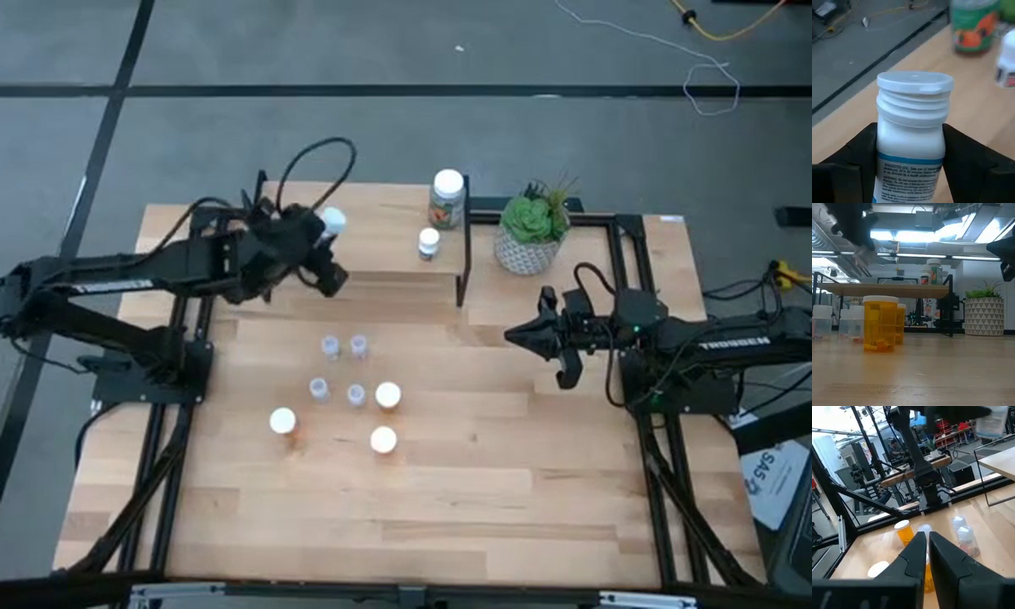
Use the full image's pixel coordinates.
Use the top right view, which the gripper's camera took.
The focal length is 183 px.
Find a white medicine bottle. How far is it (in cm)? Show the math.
Position in the image: (911, 130)
Endpoints: (877, 136), (944, 138)
Span in pixels = sqrt((944 - 877)**2 + (138 - 136)**2) = 67 px
Real span ~ 3.3 cm
Depth = focal length * real span / span in pixels = 183 * 3.3 / 67 = 9.0 cm
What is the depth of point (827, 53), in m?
1.947
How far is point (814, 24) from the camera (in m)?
2.346
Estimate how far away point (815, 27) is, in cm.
231.4
